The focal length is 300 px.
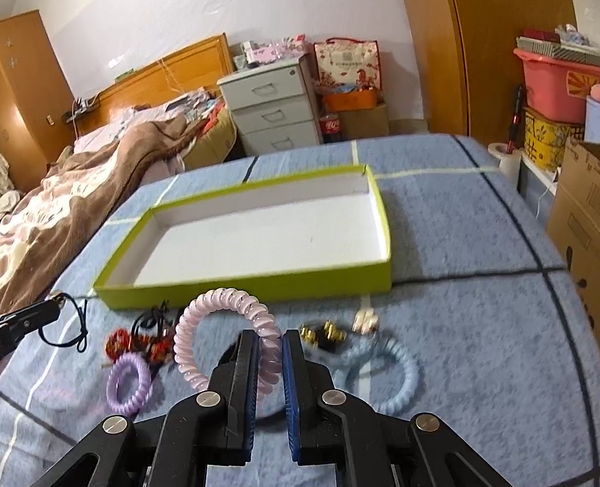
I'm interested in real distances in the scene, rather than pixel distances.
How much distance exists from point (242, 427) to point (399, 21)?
1.88m

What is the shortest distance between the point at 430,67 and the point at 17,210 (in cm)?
237.9

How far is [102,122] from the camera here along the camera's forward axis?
1811 mm

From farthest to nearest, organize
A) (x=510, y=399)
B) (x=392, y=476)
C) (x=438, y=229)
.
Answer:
1. (x=438, y=229)
2. (x=510, y=399)
3. (x=392, y=476)

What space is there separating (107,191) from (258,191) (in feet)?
2.24

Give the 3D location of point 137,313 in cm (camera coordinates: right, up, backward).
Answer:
(-15.4, -6.6, -25.4)

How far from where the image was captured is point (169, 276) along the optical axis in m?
0.28

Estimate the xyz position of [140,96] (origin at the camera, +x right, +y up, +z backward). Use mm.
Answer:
(-1042, 1021, -1670)

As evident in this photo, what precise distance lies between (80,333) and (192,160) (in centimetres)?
96.6

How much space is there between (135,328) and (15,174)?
2790mm

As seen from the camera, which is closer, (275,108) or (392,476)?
(392,476)

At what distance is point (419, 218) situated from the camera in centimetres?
27.2

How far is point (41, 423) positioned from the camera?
0.16m

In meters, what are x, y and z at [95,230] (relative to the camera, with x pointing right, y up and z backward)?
(-0.516, 0.040, -0.640)

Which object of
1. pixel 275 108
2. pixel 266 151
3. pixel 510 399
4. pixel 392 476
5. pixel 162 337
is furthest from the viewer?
pixel 266 151

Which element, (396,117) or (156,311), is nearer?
(156,311)

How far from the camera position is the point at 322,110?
59.50 inches

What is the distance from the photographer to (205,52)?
1469mm

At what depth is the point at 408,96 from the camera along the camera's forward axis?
62.30 inches

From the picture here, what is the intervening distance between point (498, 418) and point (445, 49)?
3.862 ft

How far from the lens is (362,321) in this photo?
18.4 cm

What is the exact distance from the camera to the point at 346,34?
1.40m

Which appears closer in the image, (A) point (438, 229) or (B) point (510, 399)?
(B) point (510, 399)
